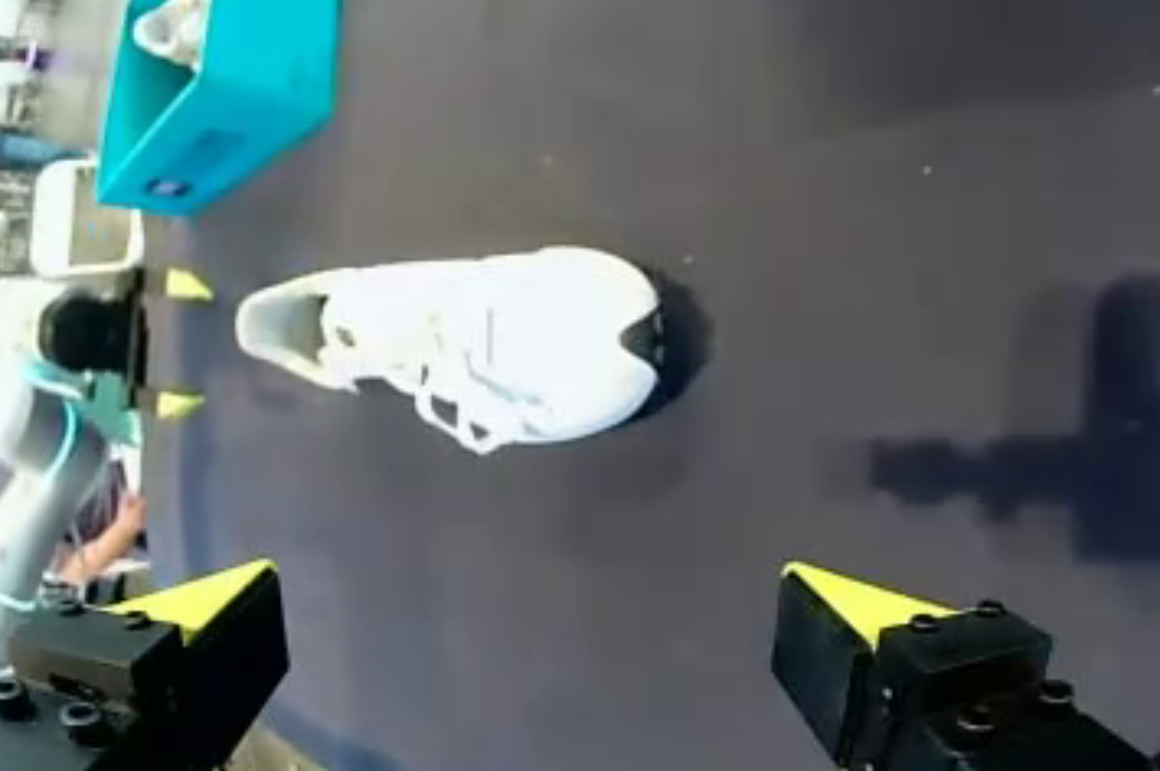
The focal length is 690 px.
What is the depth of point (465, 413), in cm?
35.6
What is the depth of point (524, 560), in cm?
42.0
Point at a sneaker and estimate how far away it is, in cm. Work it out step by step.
Position in the image: (459, 338)
Edges: (444, 261), (463, 446)
Apparent size = √((463 − 444)² + (446 − 261)²) = 186 px
Real size ≈ 10.1 cm
Depth = focal length × real size / apparent size = 690 × 10.1 / 186 = 37.5 cm
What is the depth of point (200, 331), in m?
0.78
